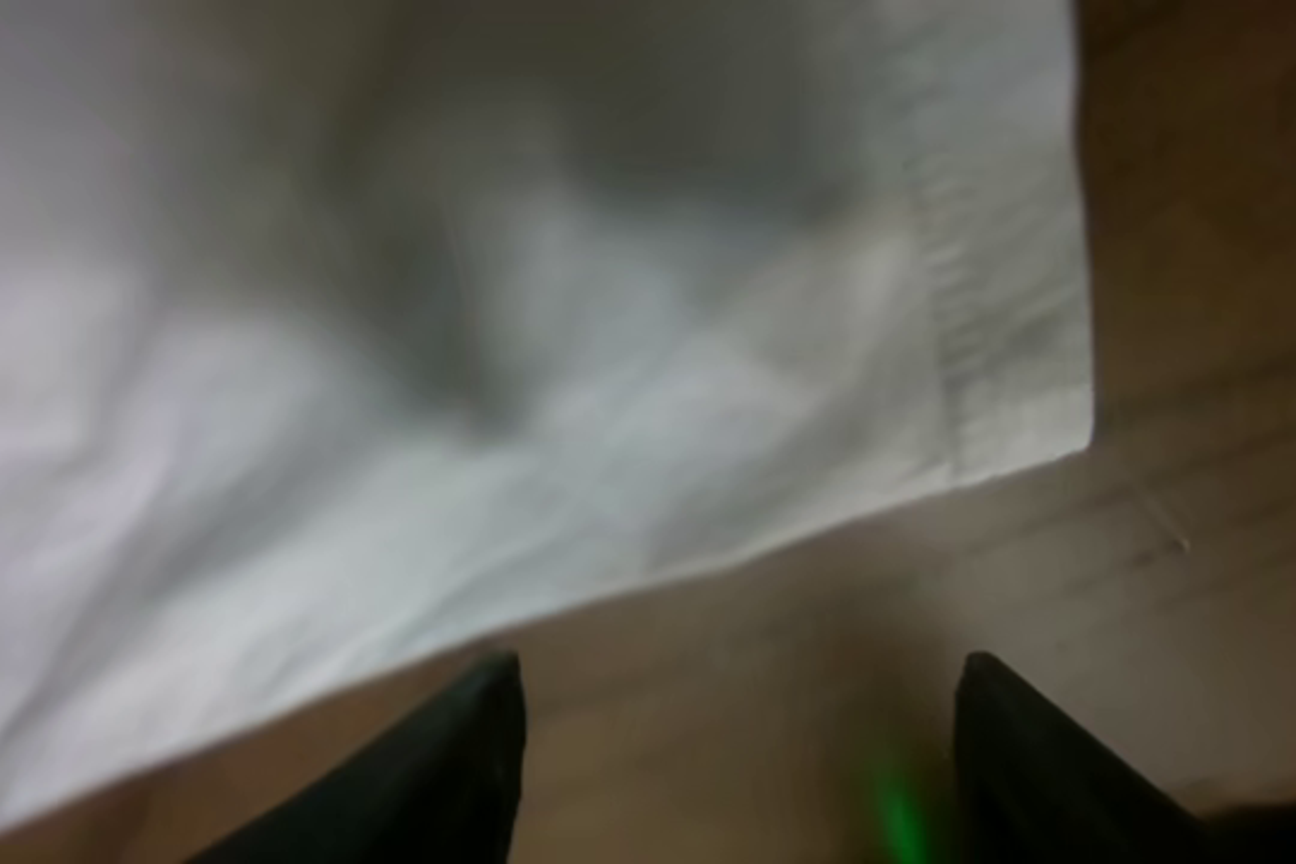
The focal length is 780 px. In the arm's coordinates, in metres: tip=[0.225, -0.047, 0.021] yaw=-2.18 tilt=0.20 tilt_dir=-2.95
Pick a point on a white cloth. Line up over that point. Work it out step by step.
White cloth: pixel (512, 298)
Going straight down, the gripper lands at: (709, 520)
Offset right in the image ≈ -0.025 m
Offset up in the image ≈ 0.040 m
Image right, in the arm's axes = (cos(yaw), sin(yaw)) = (cos(-2.18), sin(-2.18)) = (-0.572, -0.820)
Image up, in the arm's axes = (-sin(yaw), cos(yaw)) = (0.820, -0.572)
Move = offset right × image right + offset up × image up = -0.025 × (-0.572, -0.820) + 0.040 × (0.820, -0.572) = (0.047, -0.002) m
Target = tip + move = (0.225, -0.047) + (0.047, -0.002) = (0.272, -0.049) m
Distance to move = √(0.047² + (-0.002)²) = 0.047 m
Lined up already (within 0.02 m)? 0.047 ≥ 0.02, so no
